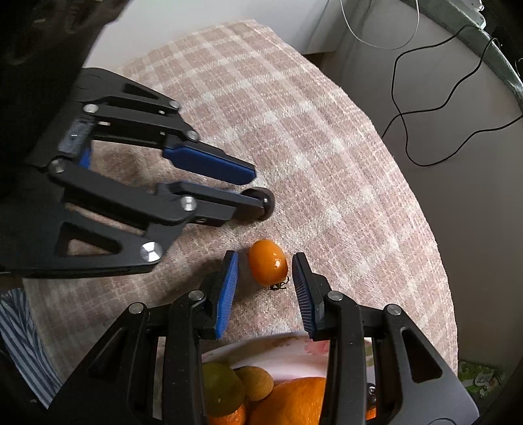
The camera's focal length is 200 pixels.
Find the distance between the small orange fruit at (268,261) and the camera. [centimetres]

I'd say 10.9 centimetres.

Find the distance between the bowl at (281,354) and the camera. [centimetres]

I'd say 9.7 centimetres.

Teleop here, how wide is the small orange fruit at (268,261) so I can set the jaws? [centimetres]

About 2.2 centimetres.

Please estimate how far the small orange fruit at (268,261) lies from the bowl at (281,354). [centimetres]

The distance is about 6.0 centimetres.

